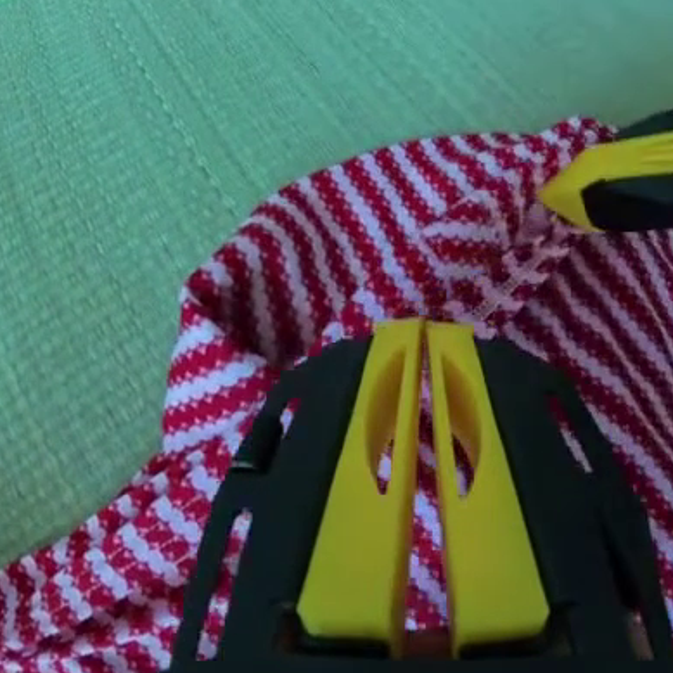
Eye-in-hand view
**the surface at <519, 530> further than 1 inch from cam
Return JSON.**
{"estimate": true}

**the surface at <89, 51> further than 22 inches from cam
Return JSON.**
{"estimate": false}

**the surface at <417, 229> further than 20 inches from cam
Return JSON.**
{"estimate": false}

